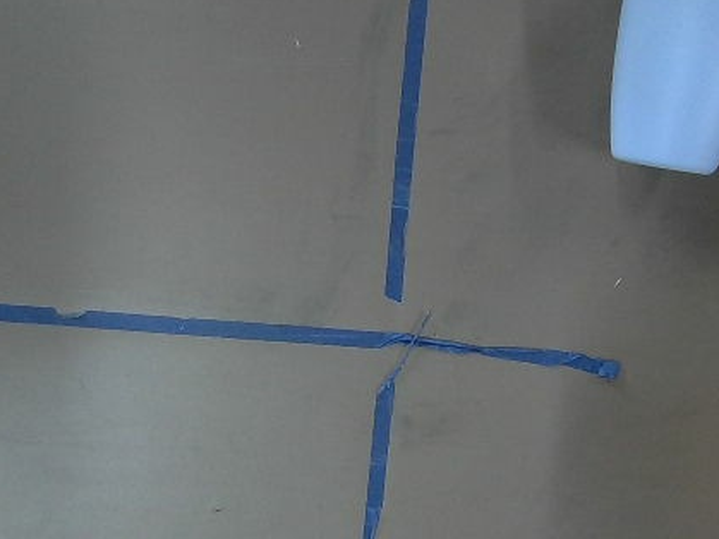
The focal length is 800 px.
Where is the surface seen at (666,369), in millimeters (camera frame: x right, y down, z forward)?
(181, 59, 464)

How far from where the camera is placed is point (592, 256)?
0.457m

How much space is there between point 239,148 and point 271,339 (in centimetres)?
10.8

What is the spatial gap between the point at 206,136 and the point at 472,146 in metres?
0.147

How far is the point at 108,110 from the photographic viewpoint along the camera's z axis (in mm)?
442

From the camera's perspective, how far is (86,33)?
1.438ft

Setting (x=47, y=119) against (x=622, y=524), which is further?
(x=622, y=524)

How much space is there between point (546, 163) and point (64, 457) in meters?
0.324

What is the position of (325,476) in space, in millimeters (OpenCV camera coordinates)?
(-20, 122, 464)

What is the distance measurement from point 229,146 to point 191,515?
0.216m

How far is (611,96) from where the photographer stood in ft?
1.474

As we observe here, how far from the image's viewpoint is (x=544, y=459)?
0.467 m

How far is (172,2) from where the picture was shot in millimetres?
438

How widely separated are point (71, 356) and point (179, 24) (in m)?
0.193

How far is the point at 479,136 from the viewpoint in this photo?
449 mm

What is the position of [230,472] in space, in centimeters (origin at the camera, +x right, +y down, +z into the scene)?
(-7.6, 12.0, 46.3)

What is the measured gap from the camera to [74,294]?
451 mm

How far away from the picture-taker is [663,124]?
0.394 meters

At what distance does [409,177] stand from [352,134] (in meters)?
0.039
